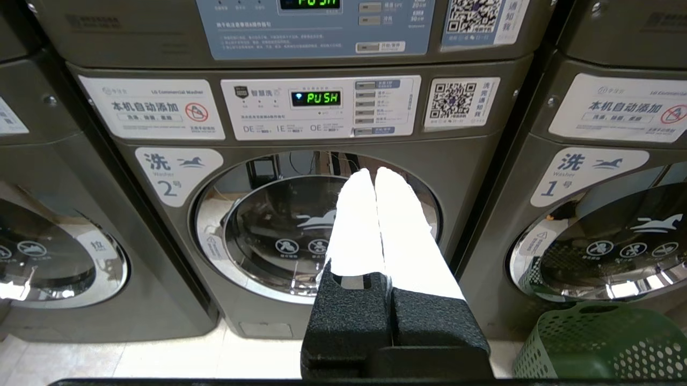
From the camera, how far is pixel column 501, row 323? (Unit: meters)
About 1.071 meters.
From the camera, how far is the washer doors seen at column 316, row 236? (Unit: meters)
About 0.770 meters.
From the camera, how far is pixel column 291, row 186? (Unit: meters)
About 0.654 meters.
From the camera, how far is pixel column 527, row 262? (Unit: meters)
About 0.814 meters.
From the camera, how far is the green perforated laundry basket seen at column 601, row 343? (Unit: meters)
About 1.082 meters.
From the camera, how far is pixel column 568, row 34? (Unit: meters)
About 0.476 meters.
